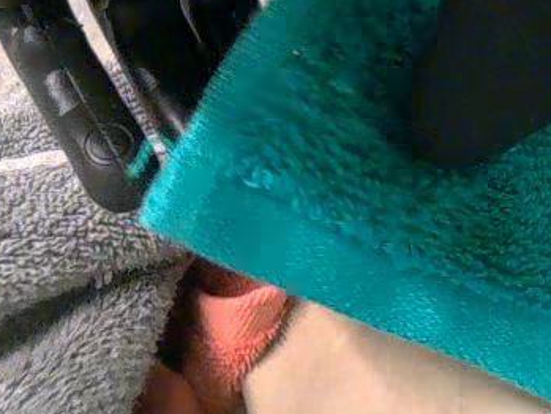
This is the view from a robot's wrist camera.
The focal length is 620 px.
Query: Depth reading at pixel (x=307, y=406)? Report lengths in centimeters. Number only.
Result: 18.0
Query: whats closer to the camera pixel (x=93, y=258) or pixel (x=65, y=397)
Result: pixel (x=65, y=397)
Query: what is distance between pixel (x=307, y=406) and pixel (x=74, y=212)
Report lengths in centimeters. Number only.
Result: 8.5
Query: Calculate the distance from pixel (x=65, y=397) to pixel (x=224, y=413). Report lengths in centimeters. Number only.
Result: 7.6
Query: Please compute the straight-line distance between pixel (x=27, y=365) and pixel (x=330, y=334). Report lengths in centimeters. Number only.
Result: 8.4
